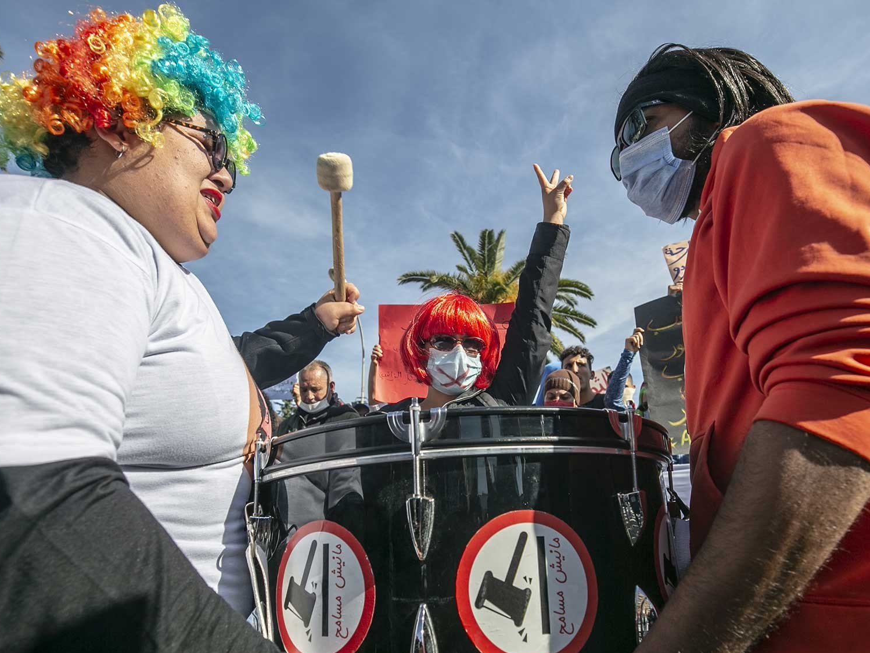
Length of the drum tension rod at [417, 496] (longest side)?
[A] 0.208 meters
[B] 0.096 meters
Answer: A
Which of these is closer to the viewer: the drum mallet at [335, 187] or the black drum shell at [469, 501]?
[A] the black drum shell
[B] the drum mallet
Answer: A
longest dimension the drum hoop hardware at [457, 454]
[A] 0.940 meters
[B] 0.539 meters
Answer: B
